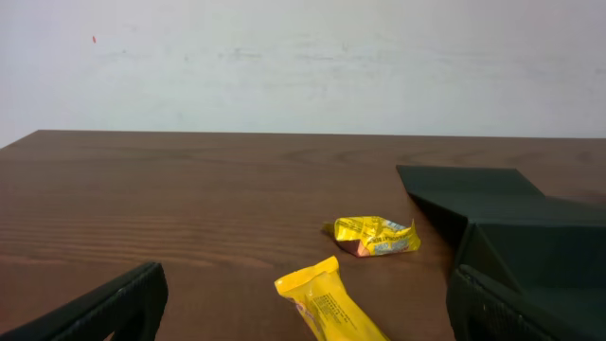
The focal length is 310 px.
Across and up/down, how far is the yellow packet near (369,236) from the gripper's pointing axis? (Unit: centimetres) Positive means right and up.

+7.0, -13.7

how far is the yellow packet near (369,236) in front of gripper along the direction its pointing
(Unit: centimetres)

19.6

